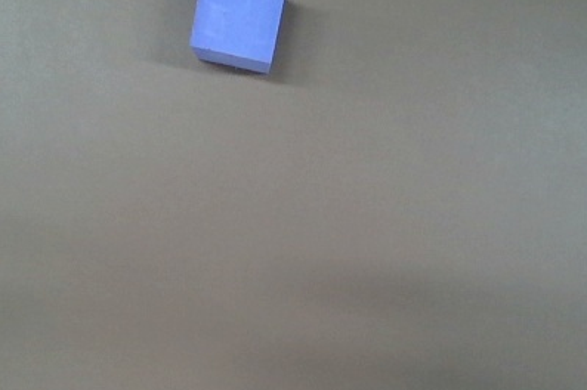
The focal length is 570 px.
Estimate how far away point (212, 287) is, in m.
0.502
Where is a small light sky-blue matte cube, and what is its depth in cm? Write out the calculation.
Location: (240, 3)
Edges: (196, 7), (278, 24)
Span in the image = sqrt((278 - 196)**2 + (24 - 7)**2) = 84 px
Actual span ~ 5.9 cm
Distance = focal length * actual span / span in the image = 570 * 5.9 / 84 = 40.0 cm
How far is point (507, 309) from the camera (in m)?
0.505
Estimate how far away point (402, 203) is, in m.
0.486
